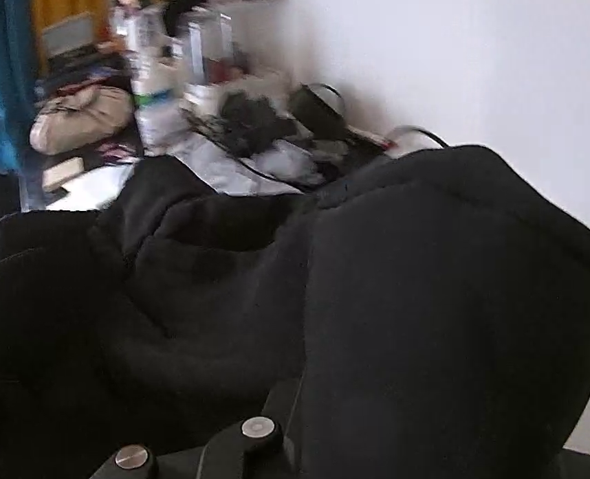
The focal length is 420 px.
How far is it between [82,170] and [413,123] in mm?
641

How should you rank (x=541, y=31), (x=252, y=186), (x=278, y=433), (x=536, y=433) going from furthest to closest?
1. (x=252, y=186)
2. (x=541, y=31)
3. (x=278, y=433)
4. (x=536, y=433)

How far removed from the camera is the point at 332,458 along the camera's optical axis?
62 mm

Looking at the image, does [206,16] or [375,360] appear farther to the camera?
[206,16]

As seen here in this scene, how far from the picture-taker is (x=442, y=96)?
0.550 metres

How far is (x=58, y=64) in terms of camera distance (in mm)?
1039

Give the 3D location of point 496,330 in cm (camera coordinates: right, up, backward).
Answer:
(3.2, -1.5, -6.1)

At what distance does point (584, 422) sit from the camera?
0.277 m

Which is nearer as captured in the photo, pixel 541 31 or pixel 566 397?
pixel 566 397

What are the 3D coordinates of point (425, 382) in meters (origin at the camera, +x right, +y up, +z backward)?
(0.020, -0.022, -0.061)

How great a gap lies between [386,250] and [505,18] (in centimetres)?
48.9

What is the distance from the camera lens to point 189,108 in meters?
0.797

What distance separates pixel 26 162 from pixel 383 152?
0.862 m

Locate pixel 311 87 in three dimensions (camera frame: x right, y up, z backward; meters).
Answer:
(0.025, 0.287, -0.769)

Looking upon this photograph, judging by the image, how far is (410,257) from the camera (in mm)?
72

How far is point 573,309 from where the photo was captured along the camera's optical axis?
6.1 cm

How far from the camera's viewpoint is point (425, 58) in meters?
0.544

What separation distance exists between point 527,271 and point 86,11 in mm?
1392

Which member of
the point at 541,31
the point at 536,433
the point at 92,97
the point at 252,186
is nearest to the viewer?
the point at 536,433

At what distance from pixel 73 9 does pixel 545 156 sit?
52.23 inches

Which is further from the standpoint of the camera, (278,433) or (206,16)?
(206,16)

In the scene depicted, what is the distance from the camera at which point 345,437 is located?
0.063m

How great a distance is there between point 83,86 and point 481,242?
3.703 feet
